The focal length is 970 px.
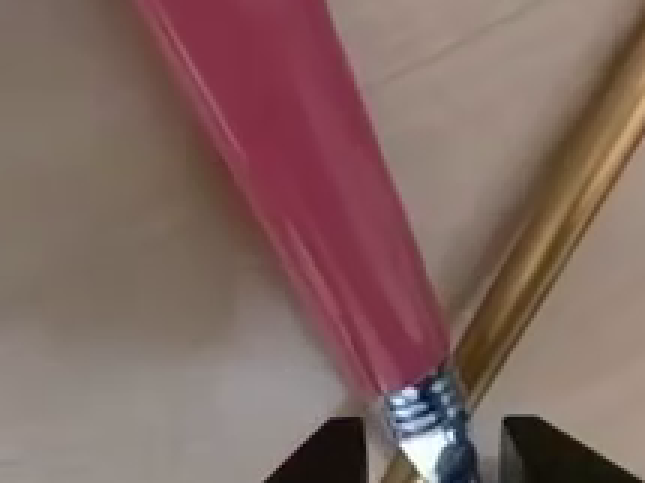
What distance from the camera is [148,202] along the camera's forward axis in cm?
10.5

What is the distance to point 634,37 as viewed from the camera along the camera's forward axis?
123 millimetres

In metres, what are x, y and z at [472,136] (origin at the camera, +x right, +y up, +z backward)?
(0.018, 0.013, -0.119)

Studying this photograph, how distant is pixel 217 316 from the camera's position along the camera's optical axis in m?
0.115

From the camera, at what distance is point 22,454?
111mm

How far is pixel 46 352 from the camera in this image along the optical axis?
0.352 ft

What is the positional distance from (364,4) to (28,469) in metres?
0.065

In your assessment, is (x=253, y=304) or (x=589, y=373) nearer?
(x=253, y=304)

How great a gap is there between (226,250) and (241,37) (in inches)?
1.08

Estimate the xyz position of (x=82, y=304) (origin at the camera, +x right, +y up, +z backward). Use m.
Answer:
(-0.026, -0.007, -0.107)

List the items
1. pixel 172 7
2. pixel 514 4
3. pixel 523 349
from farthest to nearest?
pixel 523 349 → pixel 514 4 → pixel 172 7

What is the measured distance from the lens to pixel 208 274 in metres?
0.112

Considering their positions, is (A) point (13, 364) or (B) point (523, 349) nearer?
(A) point (13, 364)

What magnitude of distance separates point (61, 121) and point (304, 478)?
0.139 ft

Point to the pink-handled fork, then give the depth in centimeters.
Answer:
[268, 94], 9.6 centimeters

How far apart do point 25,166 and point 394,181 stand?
0.130 ft

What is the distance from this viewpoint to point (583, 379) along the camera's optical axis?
147 mm

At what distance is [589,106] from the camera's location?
0.125 metres
